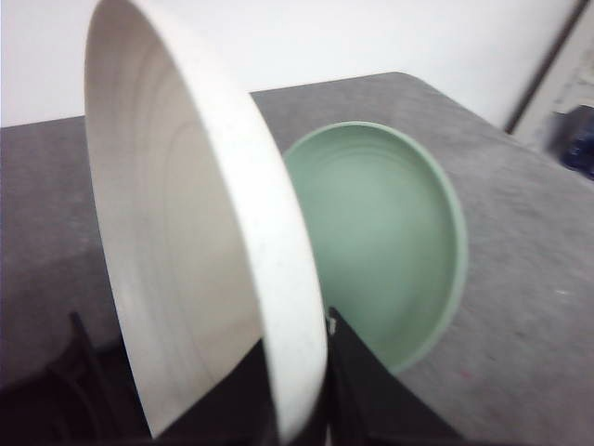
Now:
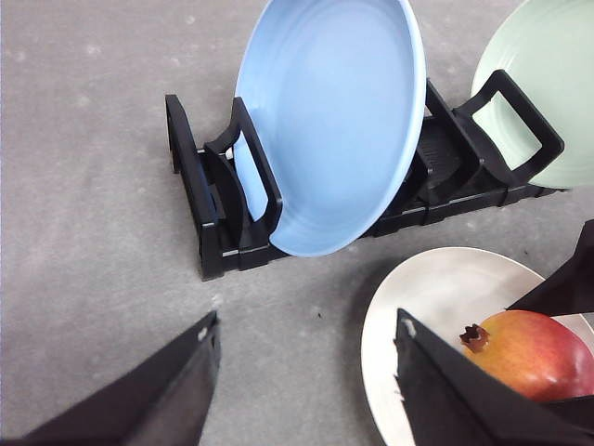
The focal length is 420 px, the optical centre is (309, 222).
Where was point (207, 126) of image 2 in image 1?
out of view
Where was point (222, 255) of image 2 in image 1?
out of view
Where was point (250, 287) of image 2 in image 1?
out of view
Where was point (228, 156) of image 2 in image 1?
out of view
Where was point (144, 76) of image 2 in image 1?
out of view
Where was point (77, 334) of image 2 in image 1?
out of view
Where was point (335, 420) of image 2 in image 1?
out of view
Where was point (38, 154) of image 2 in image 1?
out of view
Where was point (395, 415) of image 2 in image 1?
out of view
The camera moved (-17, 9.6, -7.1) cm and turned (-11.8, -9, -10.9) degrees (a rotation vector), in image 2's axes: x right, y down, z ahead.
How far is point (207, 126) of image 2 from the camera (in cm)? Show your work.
In image 1: out of view, so can't triangulate
Depth ≈ 41.7 cm
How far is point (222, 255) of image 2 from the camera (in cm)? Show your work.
In image 1: out of view, so can't triangulate
Depth ≈ 31.8 cm
